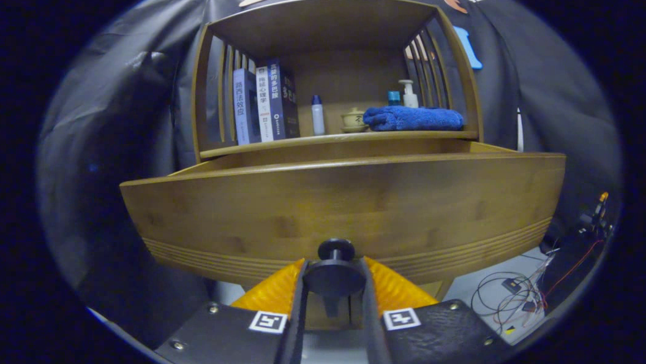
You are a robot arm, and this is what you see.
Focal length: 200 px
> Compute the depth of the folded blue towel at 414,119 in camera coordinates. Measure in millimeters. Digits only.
316
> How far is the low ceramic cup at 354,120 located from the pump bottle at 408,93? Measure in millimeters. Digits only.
205
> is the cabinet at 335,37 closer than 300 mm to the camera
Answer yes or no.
no
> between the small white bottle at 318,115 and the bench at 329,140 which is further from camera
small white bottle
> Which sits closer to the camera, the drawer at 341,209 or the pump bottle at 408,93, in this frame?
drawer
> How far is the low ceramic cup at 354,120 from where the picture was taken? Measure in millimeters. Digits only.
522
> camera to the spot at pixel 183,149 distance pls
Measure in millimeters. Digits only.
600
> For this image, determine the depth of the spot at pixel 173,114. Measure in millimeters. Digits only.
561
